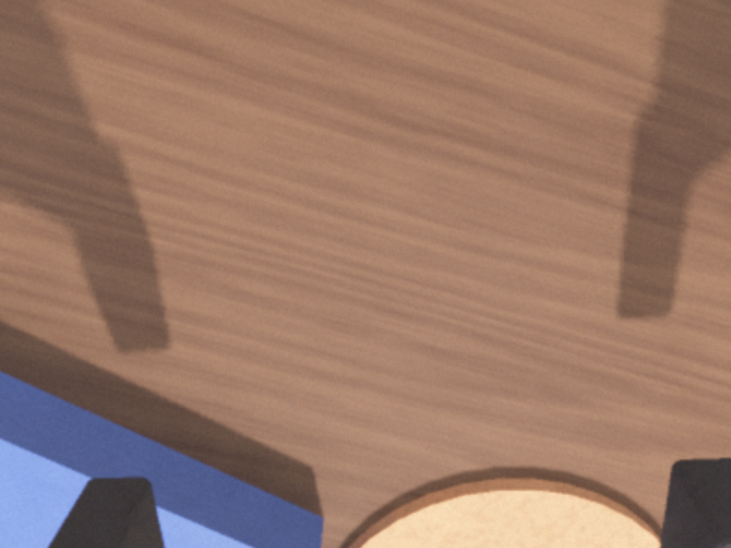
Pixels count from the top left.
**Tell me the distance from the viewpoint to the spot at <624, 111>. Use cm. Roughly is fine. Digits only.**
13

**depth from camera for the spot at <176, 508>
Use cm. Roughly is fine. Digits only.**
14

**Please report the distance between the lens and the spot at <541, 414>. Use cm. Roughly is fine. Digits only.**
15

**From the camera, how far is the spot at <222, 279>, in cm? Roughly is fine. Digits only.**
14

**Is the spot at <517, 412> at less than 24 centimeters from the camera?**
Yes

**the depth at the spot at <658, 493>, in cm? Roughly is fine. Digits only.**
16

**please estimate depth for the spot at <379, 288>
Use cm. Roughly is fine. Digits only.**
14

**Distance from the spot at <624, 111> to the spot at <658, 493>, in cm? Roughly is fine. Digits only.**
9

